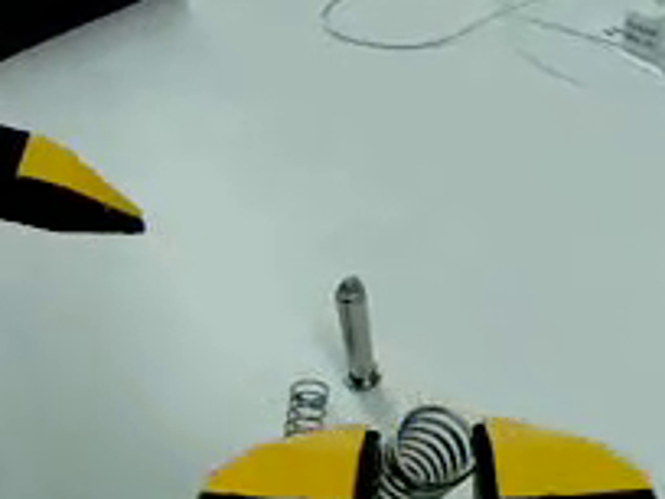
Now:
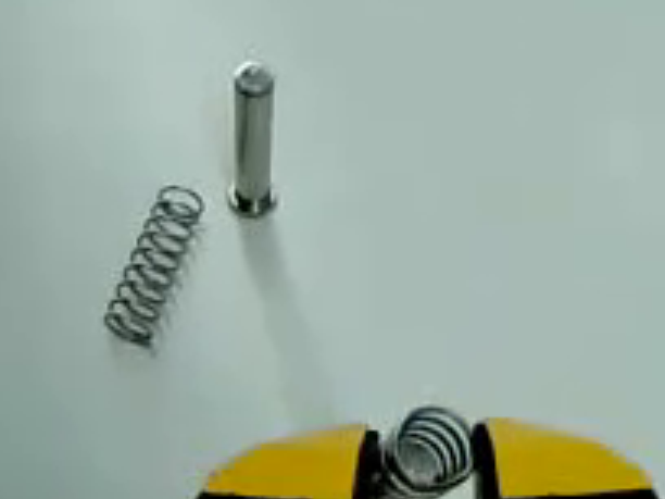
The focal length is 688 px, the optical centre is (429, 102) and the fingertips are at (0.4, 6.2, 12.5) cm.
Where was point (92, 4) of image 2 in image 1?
[191, 250]
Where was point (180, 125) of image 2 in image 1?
[294, 334]
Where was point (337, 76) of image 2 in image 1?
[409, 273]
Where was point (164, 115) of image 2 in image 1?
[279, 329]
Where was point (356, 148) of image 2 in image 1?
[435, 320]
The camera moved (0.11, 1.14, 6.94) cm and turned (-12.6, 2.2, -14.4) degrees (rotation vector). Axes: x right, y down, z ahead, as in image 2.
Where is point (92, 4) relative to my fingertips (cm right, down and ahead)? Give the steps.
In image 1: (191, 250)
Lens distortion: too large to triangulate
Depth ~ 28.4 cm
Right of the camera ~ -15.3 cm
Down from the camera ~ -4.4 cm
From the fingertips = (right, down, depth) - fingertips = (-15.3, -4.4, 28.4) - (0.4, 6.2, 12.5) = (-15.7, -10.6, 15.9) cm
Is that point where the fingertips would close? no
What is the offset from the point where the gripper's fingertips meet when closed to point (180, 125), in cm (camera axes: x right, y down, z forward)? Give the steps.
In image 1: (294, 334)
Lens distortion: large, but it has little effect on this depth
Without the rotation = (294, 334) rotated by (12.6, -2.2, 14.4) degrees = (239, 136)
Shift in x = 239 - 180 = 59 px
Pixels from centre = 239 - 429 = -190 px
Depth = (focal length * move right - pixels from centre * move ahead) / shift = (688 * 0.11 - (-190) * 6.94) / 59 = (75.68 - (-1318.6)) / 59 = 1394.28 / 59 = 23.6 cm
Right of the camera ~ -9.0 cm
Down from the camera ~ 0.8 cm
From the fingertips = (right, down, depth) - fingertips = (-9.0, 0.8, 23.6) - (0.4, 6.2, 12.5) = (-9.4, -5.4, 11.1) cm
Is that point where the fingertips would close? no
